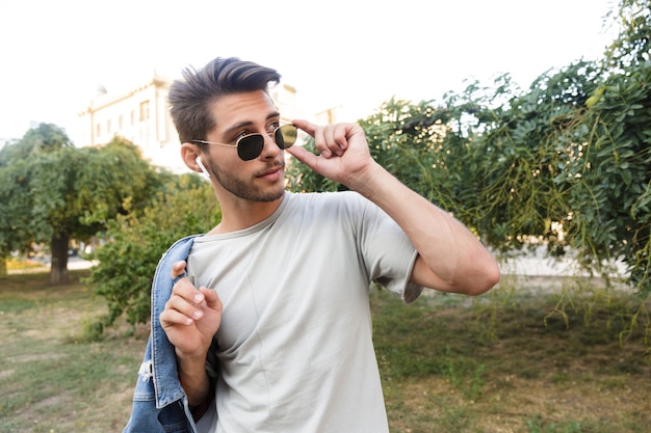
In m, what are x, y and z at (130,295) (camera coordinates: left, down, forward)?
(2.90, 1.18, 7.09)

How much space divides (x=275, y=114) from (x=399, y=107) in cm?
320

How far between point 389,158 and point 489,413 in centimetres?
246

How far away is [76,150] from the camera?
13406 mm

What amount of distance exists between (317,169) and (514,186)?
3271 millimetres

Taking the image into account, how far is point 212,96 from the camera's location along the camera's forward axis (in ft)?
4.81

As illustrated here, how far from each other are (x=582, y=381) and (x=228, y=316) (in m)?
4.88

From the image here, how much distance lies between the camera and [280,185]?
1397mm

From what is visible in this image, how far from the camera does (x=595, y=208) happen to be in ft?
10.7

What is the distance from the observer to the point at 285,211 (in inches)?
57.0

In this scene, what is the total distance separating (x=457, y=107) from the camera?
433 centimetres

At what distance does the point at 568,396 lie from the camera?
4574 millimetres

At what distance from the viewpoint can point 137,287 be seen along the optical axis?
6.86m

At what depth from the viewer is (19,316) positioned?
386 inches

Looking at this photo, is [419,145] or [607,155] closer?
[607,155]

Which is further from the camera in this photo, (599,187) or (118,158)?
(118,158)

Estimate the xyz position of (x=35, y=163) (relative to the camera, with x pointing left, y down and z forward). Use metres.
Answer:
(7.76, -1.42, 12.75)

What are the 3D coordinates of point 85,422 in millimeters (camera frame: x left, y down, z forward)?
(2215, 1903, 4398)

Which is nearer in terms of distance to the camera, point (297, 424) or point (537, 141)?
point (297, 424)

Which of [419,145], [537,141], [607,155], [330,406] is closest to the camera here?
[330,406]

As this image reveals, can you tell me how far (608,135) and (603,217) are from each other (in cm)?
62

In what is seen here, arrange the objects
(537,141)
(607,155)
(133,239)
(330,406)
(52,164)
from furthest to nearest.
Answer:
(52,164) → (133,239) → (537,141) → (607,155) → (330,406)

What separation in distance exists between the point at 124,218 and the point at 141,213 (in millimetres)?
7700
